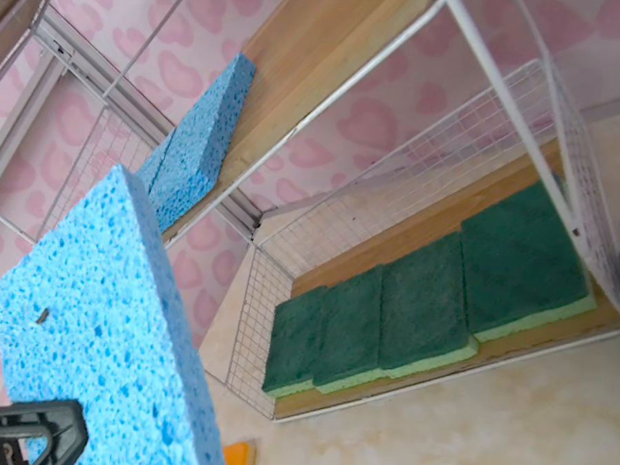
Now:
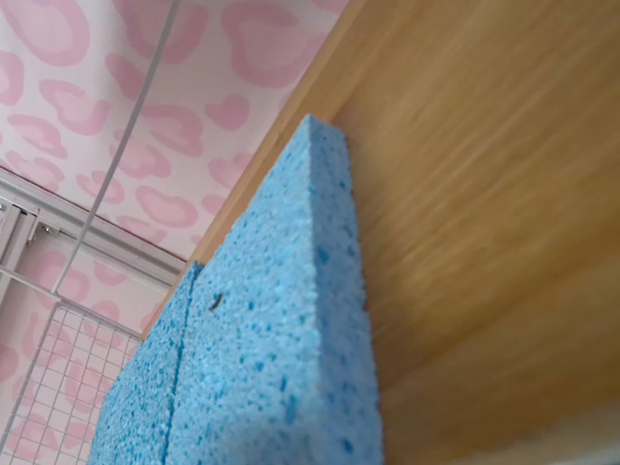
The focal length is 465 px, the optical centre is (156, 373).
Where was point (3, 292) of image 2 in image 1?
[33, 116]
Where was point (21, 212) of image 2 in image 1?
[59, 50]
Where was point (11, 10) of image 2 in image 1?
out of view
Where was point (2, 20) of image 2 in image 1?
out of view
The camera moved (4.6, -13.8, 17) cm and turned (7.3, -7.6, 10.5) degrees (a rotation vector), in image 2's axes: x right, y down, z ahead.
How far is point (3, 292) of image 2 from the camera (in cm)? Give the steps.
Same point in image 1: (33, 116)
Lens distortion: small, but non-square pixels can throw off triangulation
Depth by eye ≈ 54.7 cm
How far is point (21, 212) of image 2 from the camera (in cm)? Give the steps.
Same point in image 1: (59, 50)
Lens distortion: small, but non-square pixels can throw off triangulation
Depth by eye ≈ 56.5 cm
